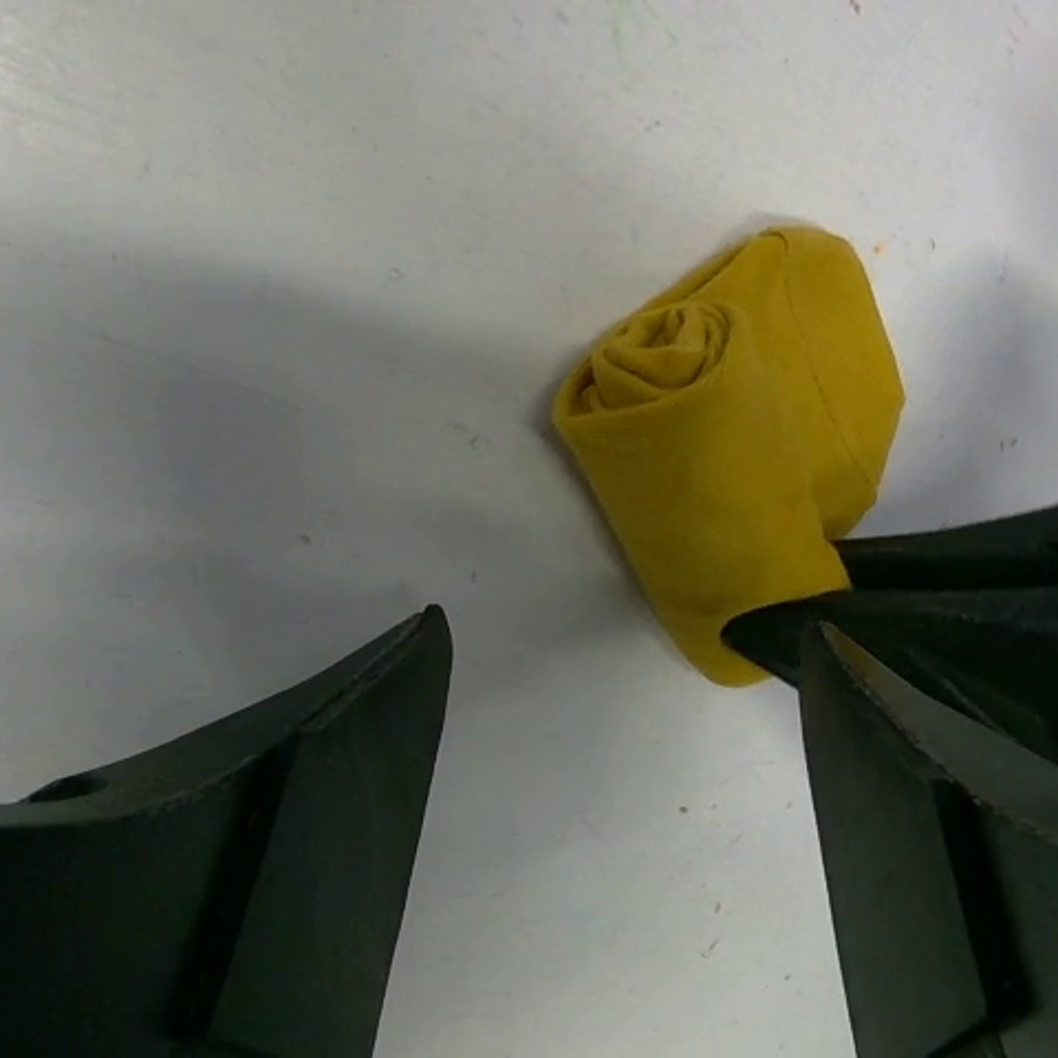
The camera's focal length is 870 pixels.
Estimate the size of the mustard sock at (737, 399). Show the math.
Physical size ≈ 7.3 cm
Endpoints: (677, 286), (839, 587)
Apparent size = √((839 - 677)² + (587 - 286)²) = 342 px
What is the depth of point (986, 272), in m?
0.249
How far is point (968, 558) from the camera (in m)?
0.181
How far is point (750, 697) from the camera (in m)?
0.236
